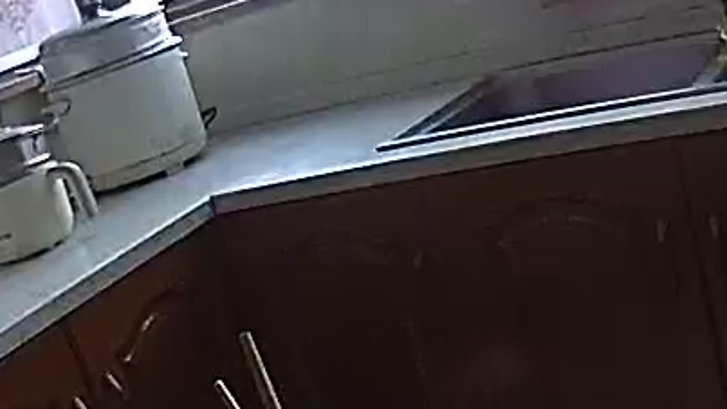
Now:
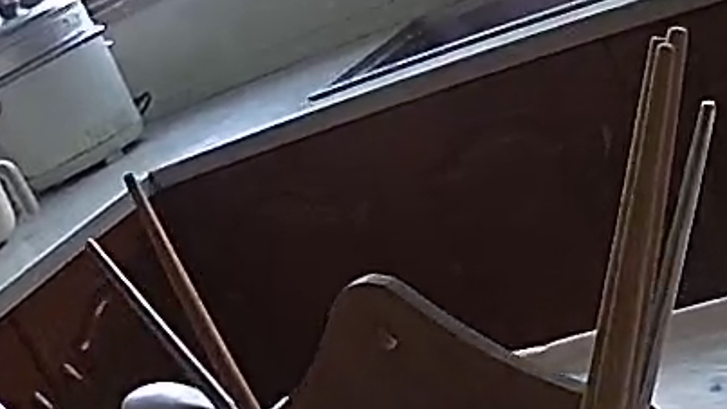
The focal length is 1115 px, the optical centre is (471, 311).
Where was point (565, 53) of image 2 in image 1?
[631, 145]
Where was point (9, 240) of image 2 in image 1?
[66, 240]
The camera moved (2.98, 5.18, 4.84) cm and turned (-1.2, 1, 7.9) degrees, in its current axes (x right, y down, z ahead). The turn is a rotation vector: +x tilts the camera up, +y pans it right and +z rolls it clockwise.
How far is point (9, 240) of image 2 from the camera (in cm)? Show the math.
Match in image 1: (66, 240)
Lens distortion: too large to triangulate
Estimated depth ≈ 158.7 cm
